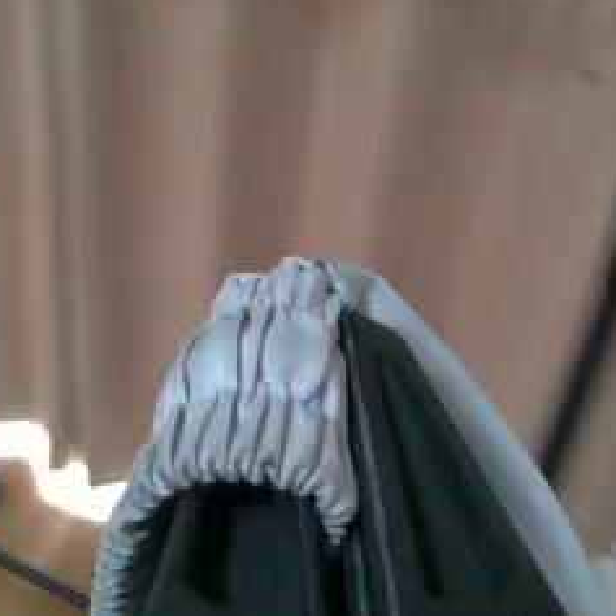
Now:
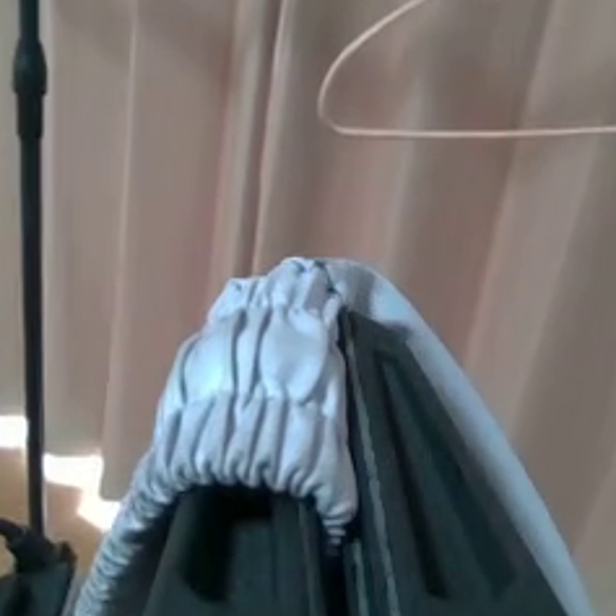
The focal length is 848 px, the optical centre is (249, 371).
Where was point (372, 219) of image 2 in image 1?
[187, 87]
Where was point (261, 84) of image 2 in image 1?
out of view
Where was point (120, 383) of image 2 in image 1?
out of view
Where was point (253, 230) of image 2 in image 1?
[62, 111]
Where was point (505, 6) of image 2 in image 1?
out of view
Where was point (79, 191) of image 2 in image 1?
out of view
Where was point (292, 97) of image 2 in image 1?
out of view
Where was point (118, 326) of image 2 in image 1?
out of view
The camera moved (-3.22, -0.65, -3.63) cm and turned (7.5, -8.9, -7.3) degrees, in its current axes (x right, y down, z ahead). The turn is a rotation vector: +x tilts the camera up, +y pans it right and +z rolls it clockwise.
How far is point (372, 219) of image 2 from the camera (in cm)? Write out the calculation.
In image 1: (187, 87)
Lens distortion: small
Corrected for the turn = (187, 87) rotated by (-7.5, 8.9, 7.3) degrees = (347, 208)
Disparity in x = 347 - 372 = -25 px
Pixels from centre = 347 - 249 = 98 px
Depth = (focal length * move right - pixels from centre * move ahead) / disparity = (848 * (-3.22) - 98 * (-3.63)) / (-25) = (-2730.56 - (-355.74)) / (-25) = -2374.82 / (-25) = 95.0 cm
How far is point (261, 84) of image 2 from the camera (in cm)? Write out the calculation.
In image 1: out of view, so can't triangulate
Depth ~ 95.6 cm
